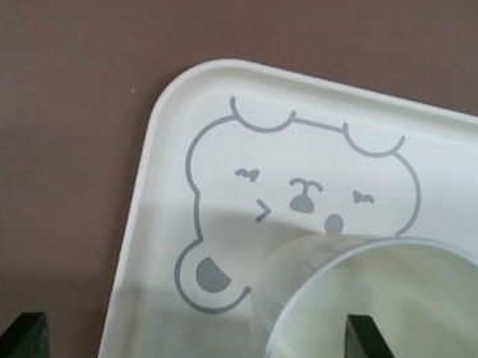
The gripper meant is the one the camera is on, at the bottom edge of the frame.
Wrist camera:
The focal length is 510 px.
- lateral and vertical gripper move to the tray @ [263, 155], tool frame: right 2.5 cm; up 5.6 cm
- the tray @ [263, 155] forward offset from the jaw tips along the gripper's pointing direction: 5.3 cm
